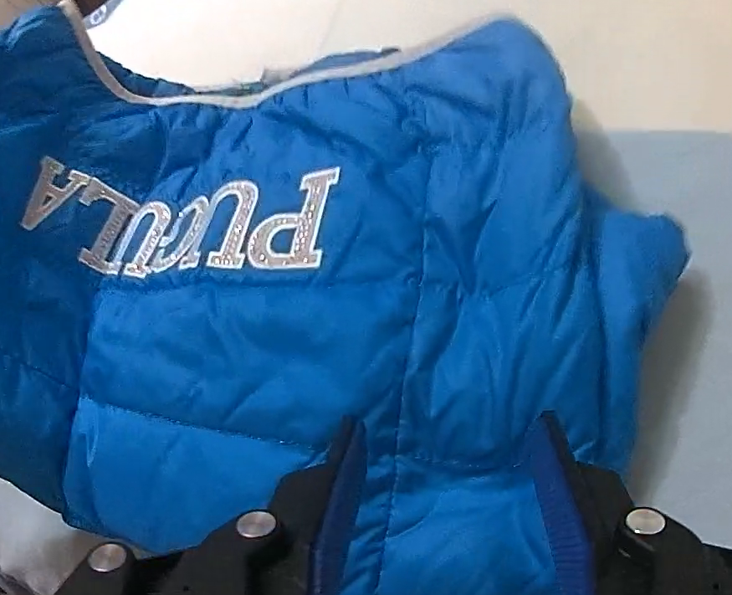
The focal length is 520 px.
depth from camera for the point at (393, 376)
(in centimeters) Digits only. 17.2
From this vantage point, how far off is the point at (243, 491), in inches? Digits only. 7.1
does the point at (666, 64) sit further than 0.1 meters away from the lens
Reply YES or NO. YES.
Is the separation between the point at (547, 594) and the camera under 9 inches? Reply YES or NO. YES.
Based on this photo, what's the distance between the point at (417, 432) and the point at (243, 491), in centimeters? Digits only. 7.2
